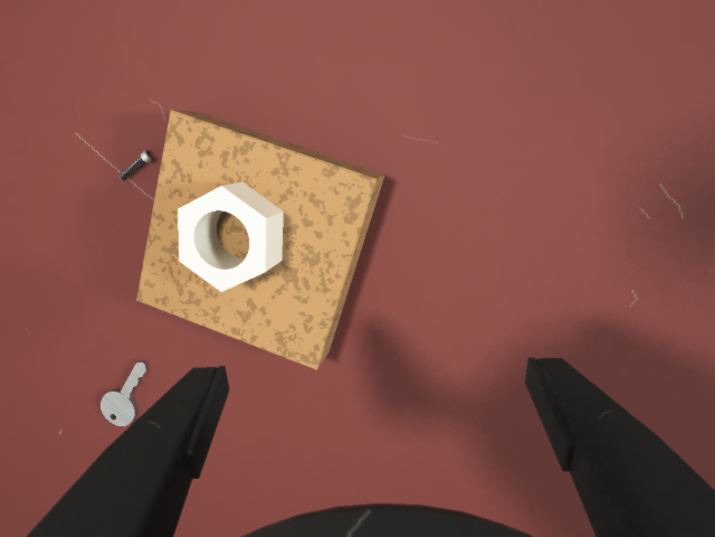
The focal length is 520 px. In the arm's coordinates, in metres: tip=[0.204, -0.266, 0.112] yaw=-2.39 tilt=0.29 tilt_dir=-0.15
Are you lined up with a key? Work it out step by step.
Key: at (123, 398)
Spot straight below the gripper: (414, 273)
Gap right in the image ≈ -0.166 m
Gap up in the image ≈ -0.075 m
Image right, in the arm's axes = (cos(yaw), sin(yaw)) = (cos(-2.39), sin(-2.39)) = (-0.731, -0.683)
Image up, in the arm's axes = (-sin(yaw), cos(yaw)) = (0.683, -0.731)
Move = gap right · image right + gap up · image up = -0.166 · (-0.731, -0.683) + (-0.075) · (0.683, -0.731) = (0.070, 0.168) m
New position = tip + move = (0.204, -0.266) + (0.070, 0.168) = (0.274, -0.098) m
Length of the move = √(0.070² + 0.168²) = 0.182 m
Lined up (within 0.02 m)? 0.182 ≥ 0.02, so no
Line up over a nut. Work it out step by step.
Nut: at (207, 243)
Spot straight below the gripper: (414, 273)
Gap right in the image ≈ -0.086 m
Gap up in the image ≈ 0.022 m
Image right, in the arm's axes = (cos(yaw), sin(yaw)) = (cos(-2.39), sin(-2.39)) = (-0.731, -0.683)
Image up, in the arm's axes = (-sin(yaw), cos(yaw)) = (0.683, -0.731)
Move = gap right · image right + gap up · image up = -0.086 · (-0.731, -0.683) + 0.022 · (0.683, -0.731) = (0.078, 0.043) m
New position = tip + move = (0.204, -0.266) + (0.078, 0.043) = (0.282, -0.223) m
Length of the move = √(0.078² + 0.043²) = 0.089 m
Lined up already (within 0.02 m)? 0.089 ≥ 0.02, so no
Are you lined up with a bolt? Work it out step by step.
Bolt: at (137, 165)
Spot straight below the gripper: (414, 273)
Gap right in the image ≈ -0.135 m
Gap up in the image ≈ 0.055 m
Image right, in the arm's axes = (cos(yaw), sin(yaw)) = (cos(-2.39), sin(-2.39)) = (-0.731, -0.683)
Image up, in the arm's axes = (-sin(yaw), cos(yaw)) = (0.683, -0.731)
Move = gap right · image right + gap up · image up = -0.135 · (-0.731, -0.683) + 0.055 · (0.683, -0.731) = (0.136, 0.052) m
New position = tip + move = (0.204, -0.266) + (0.136, 0.052) = (0.340, -0.214) m
Length of the move = √(0.136² + 0.052²) = 0.146 m
Lined up (within 0.02 m)? 0.146 ≥ 0.02, so no
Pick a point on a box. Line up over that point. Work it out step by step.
Box: at (312, 236)
Spot straight below the gripper: (414, 273)
Gap right in the image ≈ -0.042 m
Gap up in the image ≈ 0.023 m
Image right, in the arm's axes = (cos(yaw), sin(yaw)) = (cos(-2.39), sin(-2.39)) = (-0.731, -0.683)
Image up, in the arm's axes = (-sin(yaw), cos(yaw)) = (0.683, -0.731)
Move = gap right · image right + gap up · image up = -0.042 · (-0.731, -0.683) + 0.023 · (0.683, -0.731) = (0.046, 0.012) m
New position = tip + move = (0.204, -0.266) + (0.046, 0.012) = (0.250, -0.254) m
Length of the move = √(0.046² + 0.012²) = 0.048 m
Lined up already (within 0.02 m)? 0.048 ≥ 0.02, so no
